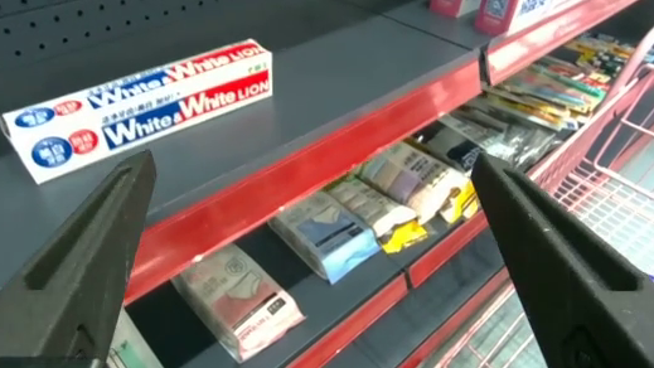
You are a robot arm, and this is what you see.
**Please determine how far apart the shelf and the shelved toothpaste are. Give it in mm. Answer in a sentence.**
The shelved toothpaste lies at a distance from the shelf of about 219 millimeters.

**distance camera the shelf
Give it in mm. Answer in a sentence.**
Seen from the camera, the shelf lies at a depth of 405 millimeters.

**How far away from the viewer does the shelved toothpaste sit (mm)? Answer in a sentence.**
In camera coordinates, the shelved toothpaste has a depth of 298 millimeters.

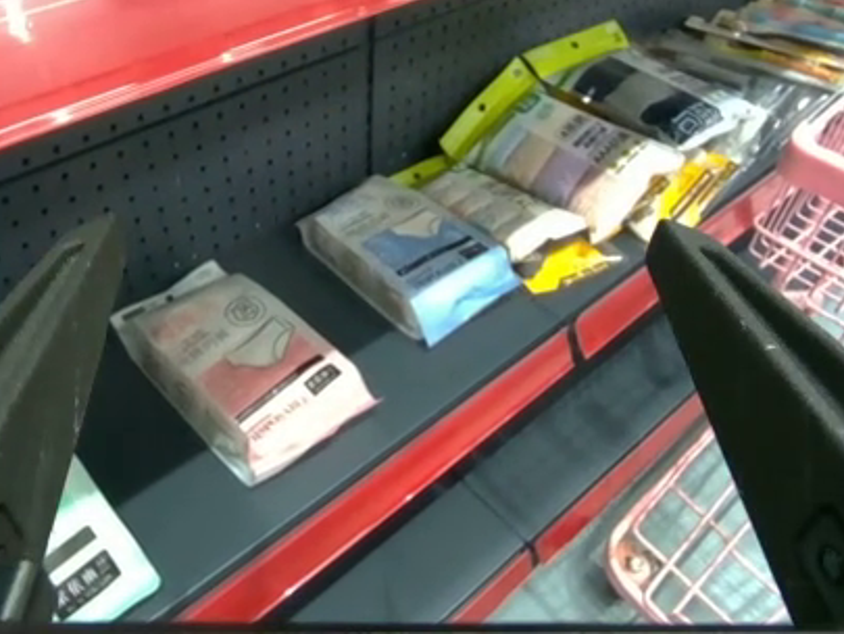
**distance camera the pouches
Give it in mm. Answer in a sentence.**
Seen from the camera, the pouches lies at a depth of 522 millimeters.

